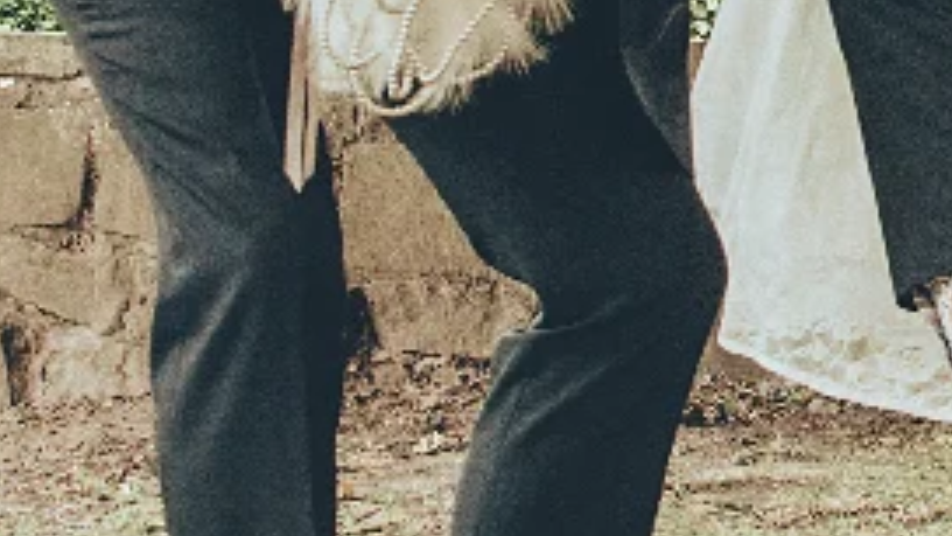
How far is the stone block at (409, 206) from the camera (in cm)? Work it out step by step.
Endpoints: (381, 127), (477, 278)
Actual span ~ 29.3 cm
Apparent span = sqrt((477 - 381)**2 + (278 - 127)**2) = 179 px
Focal length ~ 2660 px
Depth = focal length * actual span / apparent span = 2660 * 29.3 / 179 = 435.4 cm
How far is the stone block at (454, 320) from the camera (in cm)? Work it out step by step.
Endpoints: (369, 326), (533, 307)
Actual span ~ 27.0 cm
Apparent span = sqrt((533 - 369)**2 + (326 - 307)**2) = 165 px
Depth = focal length * actual span / apparent span = 2660 * 27.0 / 165 = 435.3 cm
